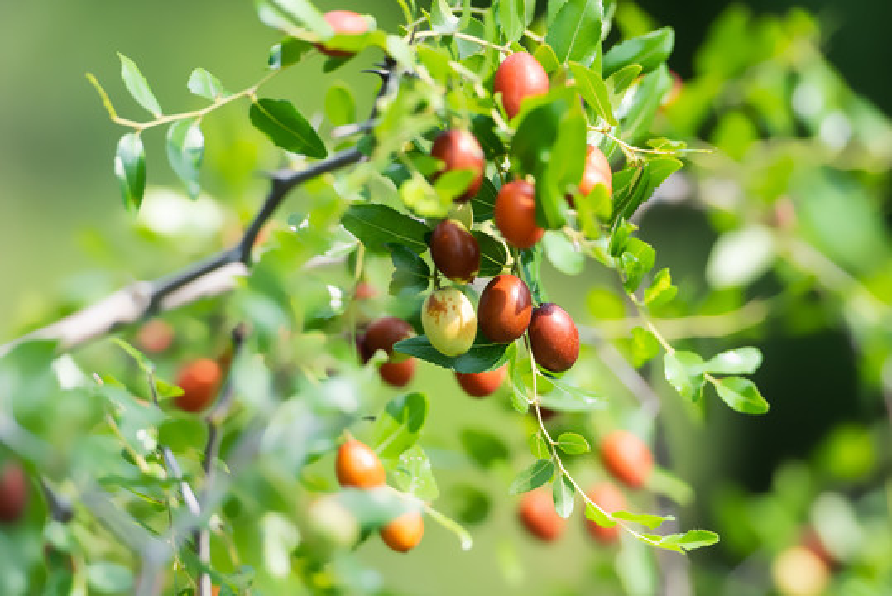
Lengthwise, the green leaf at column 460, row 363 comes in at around 1.6 inches.
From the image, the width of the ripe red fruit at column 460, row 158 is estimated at 0.6 inches.
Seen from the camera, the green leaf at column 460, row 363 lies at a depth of 21.8 inches.
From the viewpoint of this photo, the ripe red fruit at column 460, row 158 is 19.9 inches away.
